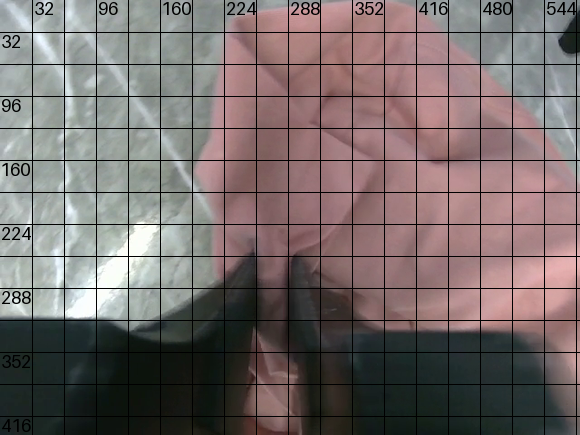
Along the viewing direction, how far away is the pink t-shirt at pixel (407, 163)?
Approx. 14.0 cm
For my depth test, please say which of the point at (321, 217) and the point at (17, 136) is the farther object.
The point at (17, 136)
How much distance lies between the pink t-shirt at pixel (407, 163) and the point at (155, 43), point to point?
Approx. 13.9 cm
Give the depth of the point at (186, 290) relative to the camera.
Approx. 19.1 cm
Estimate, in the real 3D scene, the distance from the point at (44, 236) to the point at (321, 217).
Approx. 14.0 cm
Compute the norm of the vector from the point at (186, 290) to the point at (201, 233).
Approx. 3.2 cm
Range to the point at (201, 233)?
Approx. 19.1 cm
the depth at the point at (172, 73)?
Approx. 18.2 cm
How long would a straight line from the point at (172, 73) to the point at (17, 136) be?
Approx. 8.1 cm
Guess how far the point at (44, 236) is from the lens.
Approx. 17.6 cm
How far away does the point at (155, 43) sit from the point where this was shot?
Approx. 17.9 cm
